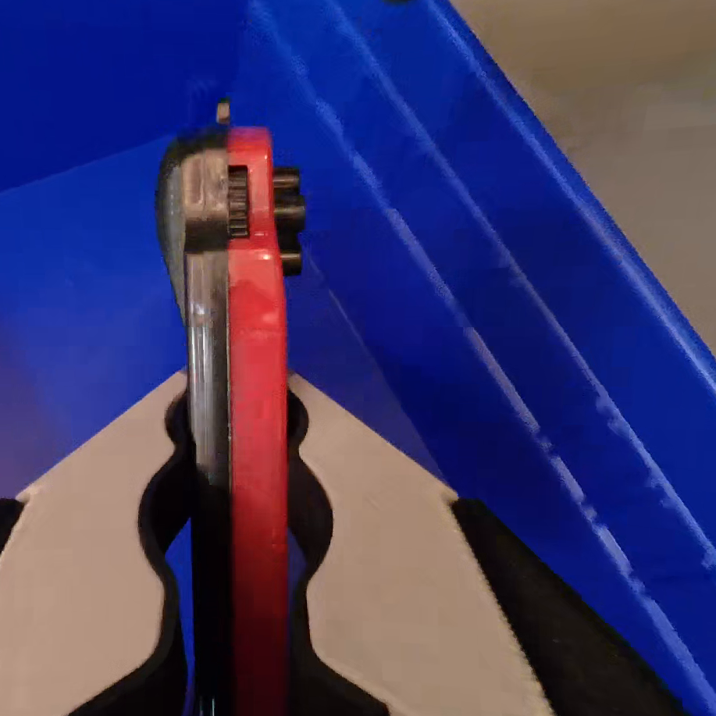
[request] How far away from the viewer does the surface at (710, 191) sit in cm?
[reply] 35.7 cm
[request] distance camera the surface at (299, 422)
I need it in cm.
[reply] 11.6 cm
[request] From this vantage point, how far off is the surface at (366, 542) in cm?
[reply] 8.6 cm
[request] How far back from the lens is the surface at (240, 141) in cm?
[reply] 11.8 cm
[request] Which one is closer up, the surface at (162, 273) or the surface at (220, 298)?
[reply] the surface at (220, 298)
